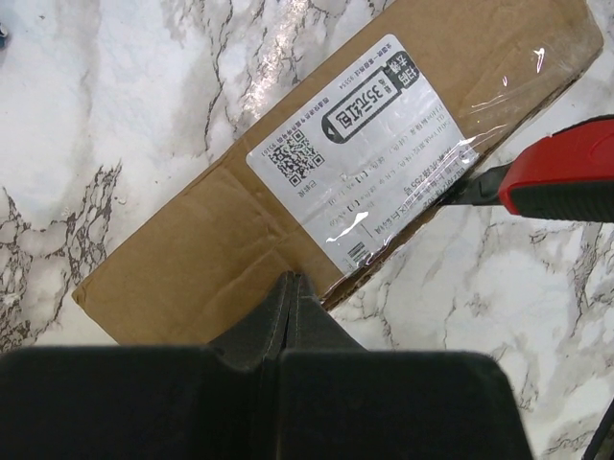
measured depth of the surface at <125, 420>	3 centimetres
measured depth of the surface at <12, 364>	3 centimetres
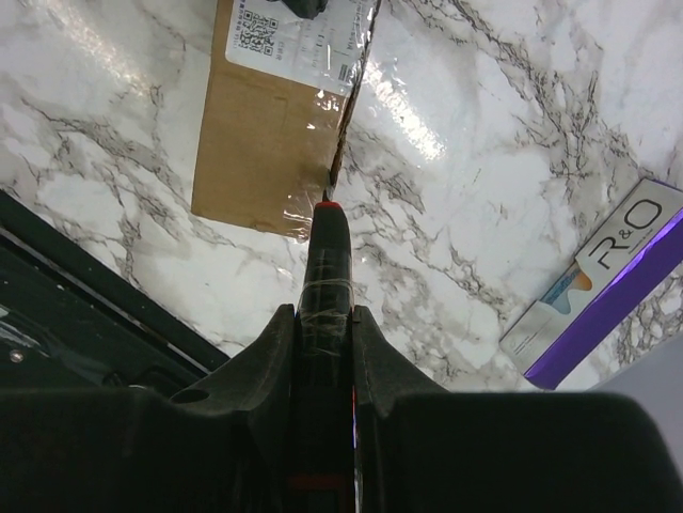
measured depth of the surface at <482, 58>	28 centimetres
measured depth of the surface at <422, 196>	32 centimetres
